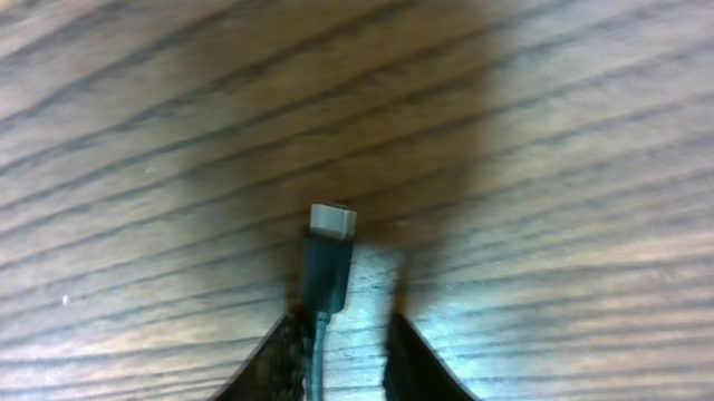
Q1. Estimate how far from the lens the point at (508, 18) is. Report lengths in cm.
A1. Looking through the camera, the point at (508, 18) is about 6.5cm away.

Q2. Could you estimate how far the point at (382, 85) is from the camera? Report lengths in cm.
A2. The z-distance from the camera to the point at (382, 85) is 7.1cm.

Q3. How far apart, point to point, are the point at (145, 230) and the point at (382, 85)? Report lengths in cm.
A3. distance from the point at (145, 230) to the point at (382, 85) is roughly 6.6cm

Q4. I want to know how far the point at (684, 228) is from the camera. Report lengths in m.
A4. The point at (684, 228) lies at roughly 0.081m from the camera.

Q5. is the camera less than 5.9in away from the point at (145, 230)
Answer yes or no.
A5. Yes

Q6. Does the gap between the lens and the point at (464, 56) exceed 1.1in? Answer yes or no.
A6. Yes

